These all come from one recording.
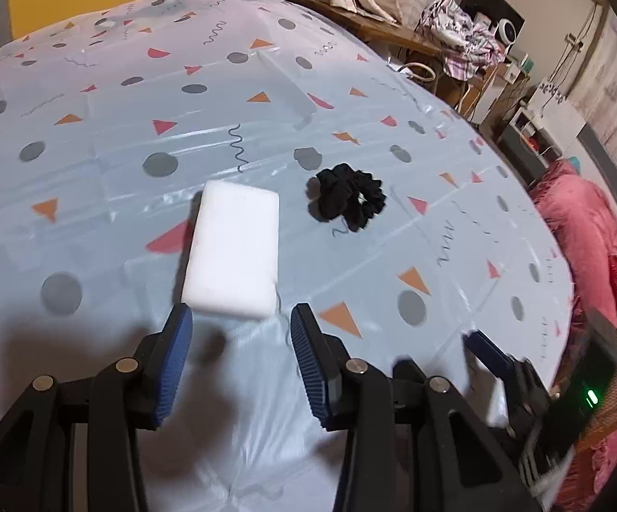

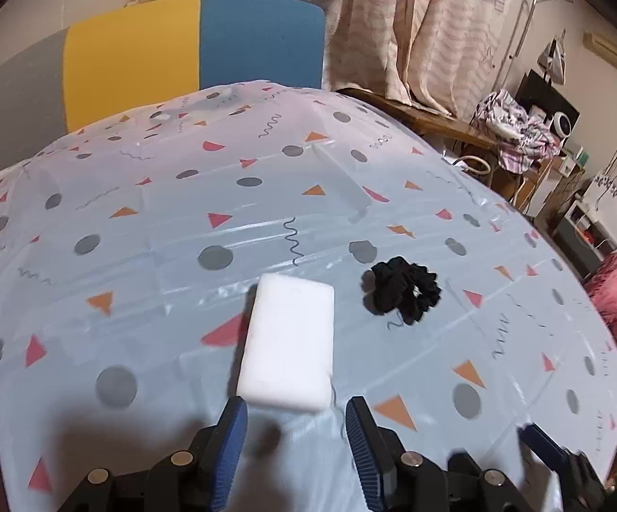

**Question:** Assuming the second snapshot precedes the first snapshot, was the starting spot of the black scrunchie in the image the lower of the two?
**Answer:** yes

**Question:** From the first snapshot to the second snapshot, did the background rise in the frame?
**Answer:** no

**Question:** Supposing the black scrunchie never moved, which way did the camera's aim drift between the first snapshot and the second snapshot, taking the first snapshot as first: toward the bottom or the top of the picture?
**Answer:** the top

